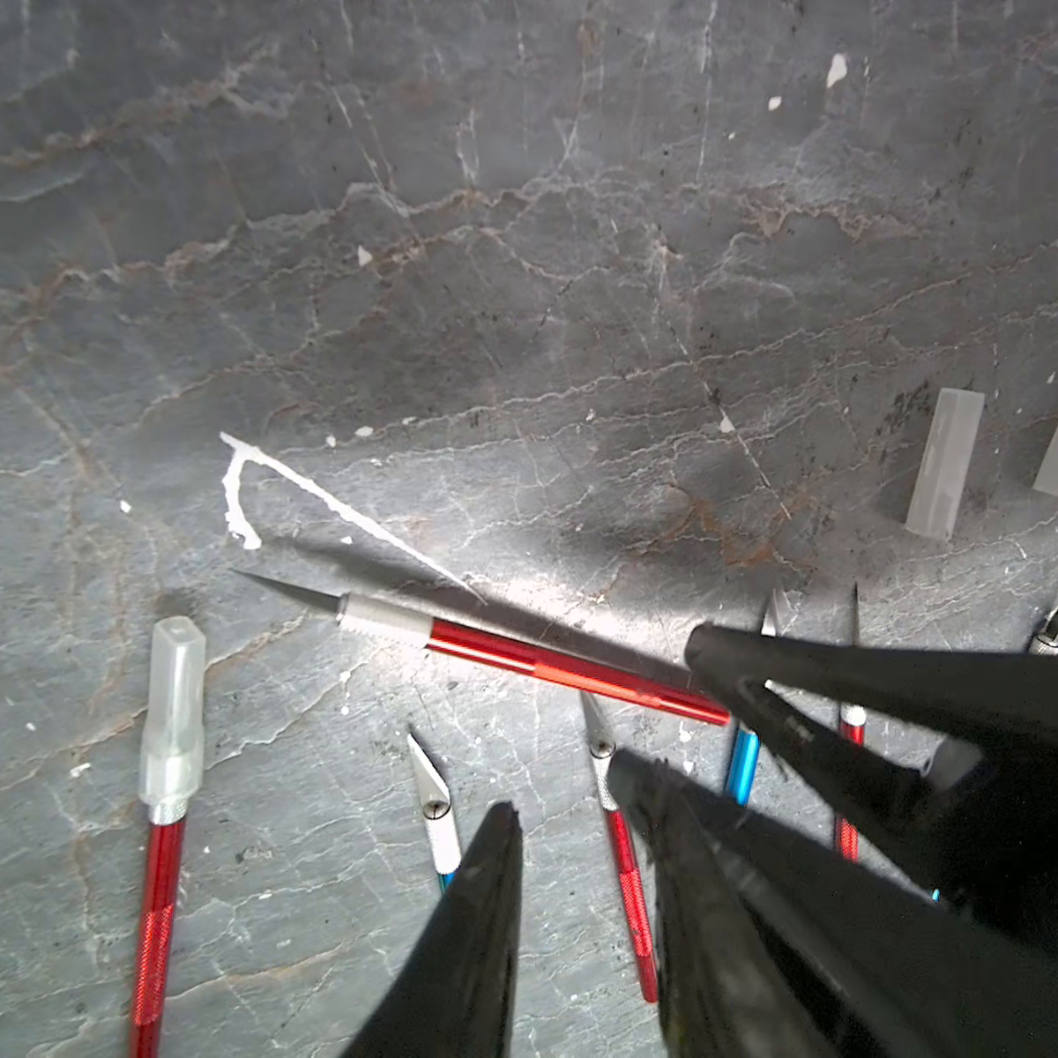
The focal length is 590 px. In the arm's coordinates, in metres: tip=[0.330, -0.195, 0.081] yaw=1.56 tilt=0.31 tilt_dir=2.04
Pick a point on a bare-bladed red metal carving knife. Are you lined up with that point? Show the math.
Bare-bladed red metal carving knife: at (532, 656)
Where the gripper would land: (517, 627)
Offset right in the image ≈ 0.003 m
Offset up in the image ≈ -0.007 m
Image right, in the arm's axes = (cos(yaw), sin(yaw)) = (cos(1.56), sin(1.56)) = (0.011, 1.000)
Image up, in the arm's axes = (-sin(yaw), cos(yaw)) = (-1.000, 0.011)
Move = offset right × image right + offset up × image up = 0.003 × (0.011, 1.000) + (-0.007) × (-1.000, 0.011) = (0.007, 0.003) m
New position = tip + move = (0.330, -0.195) + (0.007, 0.003) = (0.337, -0.192) m
Distance to move = √(0.007² + 0.003²) = 0.008 m
Lined up (within 0.02 m)? 0.008 < 0.02, so yes
